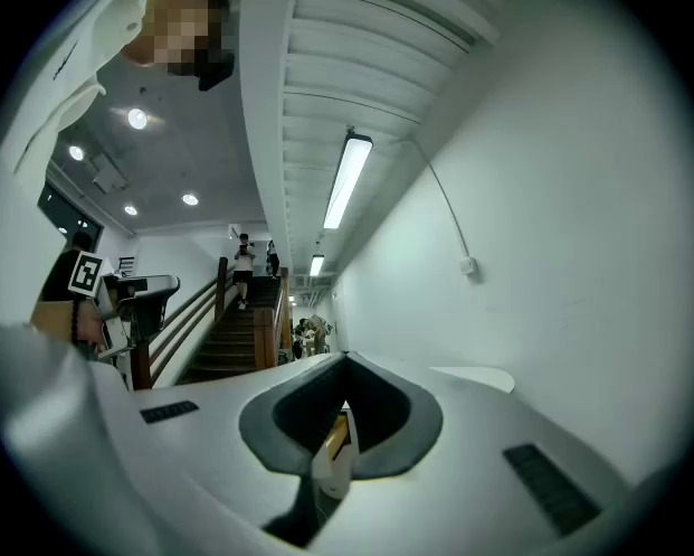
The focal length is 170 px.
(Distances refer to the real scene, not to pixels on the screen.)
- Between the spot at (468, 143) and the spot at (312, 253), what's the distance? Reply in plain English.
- My estimate is 347 centimeters.
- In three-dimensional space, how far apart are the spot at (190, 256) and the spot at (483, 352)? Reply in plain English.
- The distance is about 388 centimeters.
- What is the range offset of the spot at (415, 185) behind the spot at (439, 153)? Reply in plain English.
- The gap is 34 centimeters.
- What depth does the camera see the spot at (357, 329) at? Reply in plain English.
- Its depth is about 311 centimeters.
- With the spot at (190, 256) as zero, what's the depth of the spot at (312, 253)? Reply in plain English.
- by 157 centimeters
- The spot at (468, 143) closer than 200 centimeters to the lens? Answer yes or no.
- Yes
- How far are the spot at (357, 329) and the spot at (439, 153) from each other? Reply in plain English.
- roughly 289 centimeters
